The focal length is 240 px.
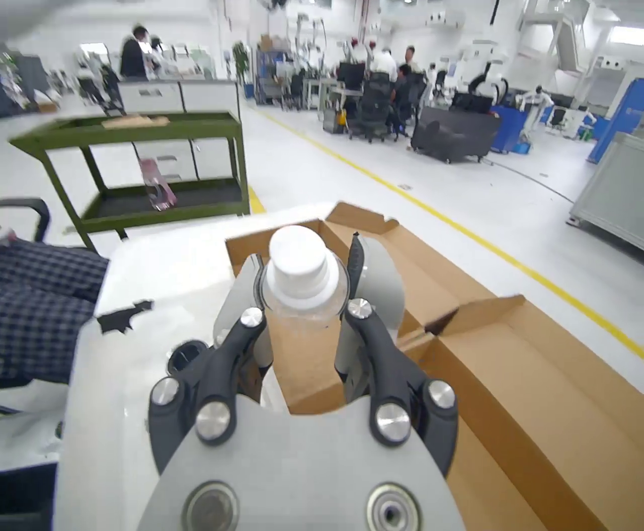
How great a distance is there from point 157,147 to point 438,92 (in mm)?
3635

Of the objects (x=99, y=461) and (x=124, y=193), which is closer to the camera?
(x=99, y=461)

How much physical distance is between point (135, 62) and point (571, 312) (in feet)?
20.22

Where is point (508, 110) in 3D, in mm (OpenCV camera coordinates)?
(2686, -2007, 3092)

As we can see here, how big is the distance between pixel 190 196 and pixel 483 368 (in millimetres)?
1255

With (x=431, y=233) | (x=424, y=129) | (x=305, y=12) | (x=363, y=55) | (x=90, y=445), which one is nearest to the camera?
(x=90, y=445)

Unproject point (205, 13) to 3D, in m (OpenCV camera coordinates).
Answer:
(-2.286, -5.092, 4.645)

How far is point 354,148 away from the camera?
133.61 inches

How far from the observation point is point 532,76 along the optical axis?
3492mm

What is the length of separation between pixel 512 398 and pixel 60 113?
6.76 m

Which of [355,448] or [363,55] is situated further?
[363,55]

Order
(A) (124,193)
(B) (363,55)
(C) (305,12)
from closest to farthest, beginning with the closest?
1. (A) (124,193)
2. (B) (363,55)
3. (C) (305,12)

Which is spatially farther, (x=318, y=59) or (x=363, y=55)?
(x=318, y=59)

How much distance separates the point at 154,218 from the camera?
3.056ft

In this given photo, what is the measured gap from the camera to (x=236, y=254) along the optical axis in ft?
1.60

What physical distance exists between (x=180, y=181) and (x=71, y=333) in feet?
3.02

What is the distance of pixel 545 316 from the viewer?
14.99 inches

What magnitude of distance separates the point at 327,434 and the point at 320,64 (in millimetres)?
6080

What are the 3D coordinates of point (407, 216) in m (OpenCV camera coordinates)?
(0.723, -0.307, 1.866)

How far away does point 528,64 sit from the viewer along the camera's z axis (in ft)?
11.34

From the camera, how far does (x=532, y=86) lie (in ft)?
11.66

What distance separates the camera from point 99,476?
0.739ft

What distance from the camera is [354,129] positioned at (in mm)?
3813
